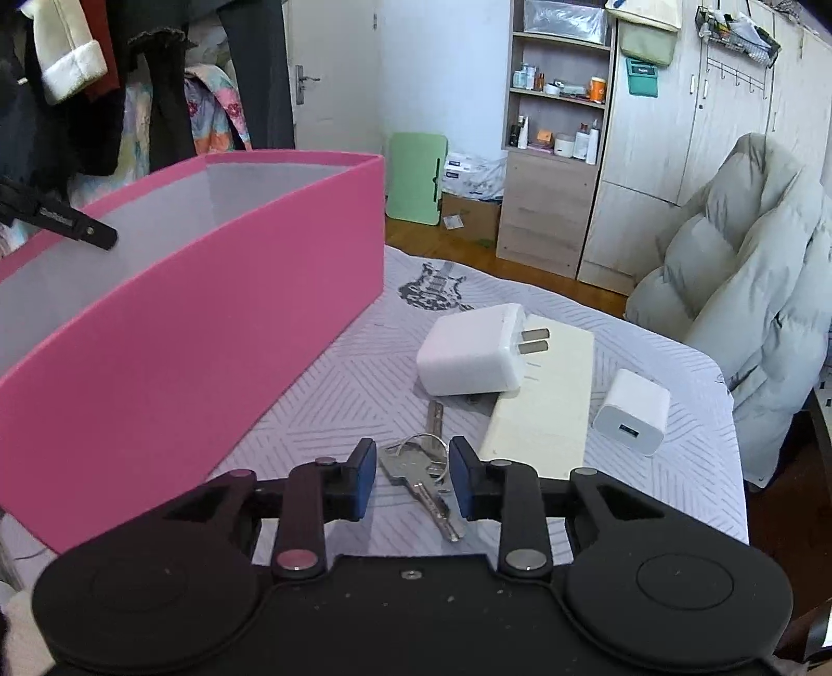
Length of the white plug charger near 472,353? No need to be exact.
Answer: approx. 3 inches
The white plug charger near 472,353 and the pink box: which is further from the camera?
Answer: the white plug charger
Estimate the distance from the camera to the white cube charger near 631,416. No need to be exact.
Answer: approx. 8 inches
